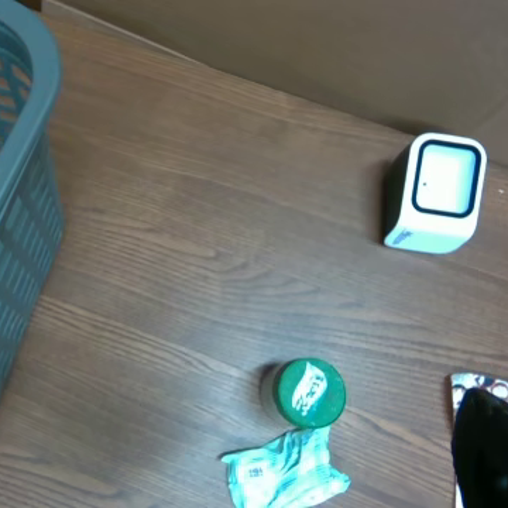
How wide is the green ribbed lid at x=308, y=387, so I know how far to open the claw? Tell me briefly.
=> The real-world width of the green ribbed lid at x=308, y=387 is close to 2.7 in.
